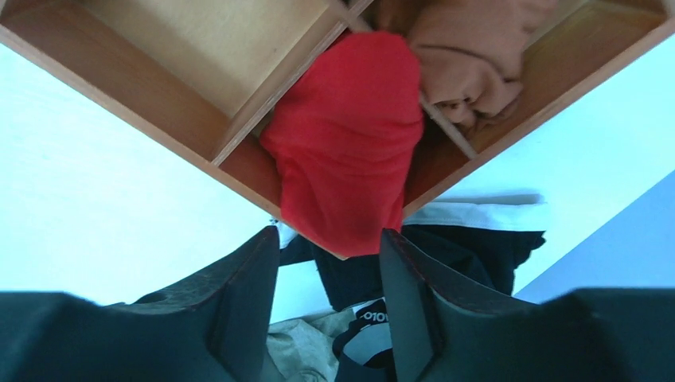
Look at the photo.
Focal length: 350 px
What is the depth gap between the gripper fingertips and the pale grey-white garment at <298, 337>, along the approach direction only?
0.013m.
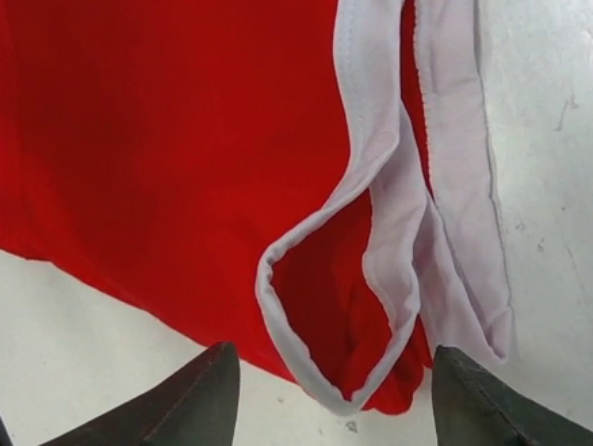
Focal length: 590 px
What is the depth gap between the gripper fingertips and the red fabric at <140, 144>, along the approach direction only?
0.096m.
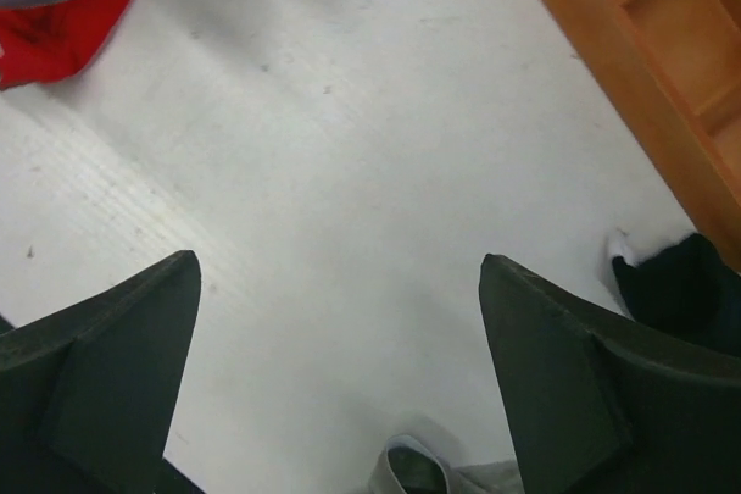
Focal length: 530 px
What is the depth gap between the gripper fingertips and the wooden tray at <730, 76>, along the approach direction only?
0.175m.
